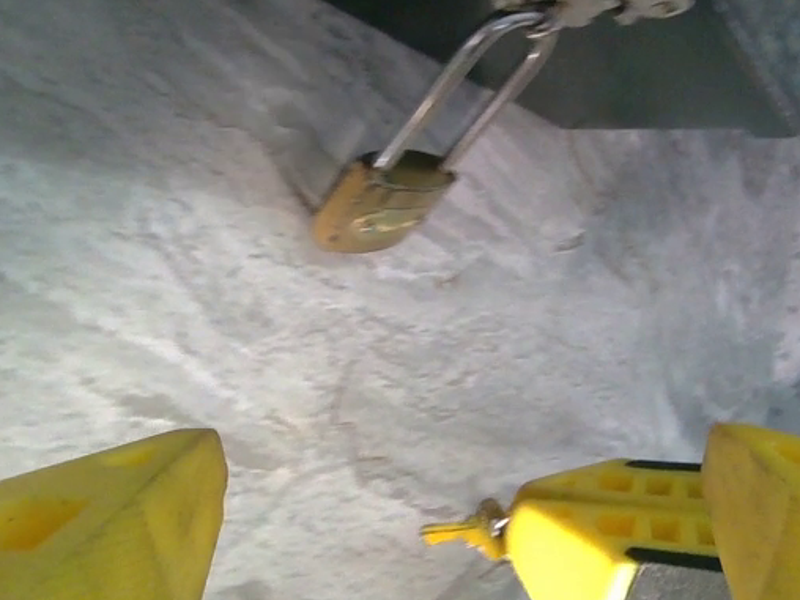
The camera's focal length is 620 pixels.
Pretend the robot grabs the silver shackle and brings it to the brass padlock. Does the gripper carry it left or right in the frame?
left
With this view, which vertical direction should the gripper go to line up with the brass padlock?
up
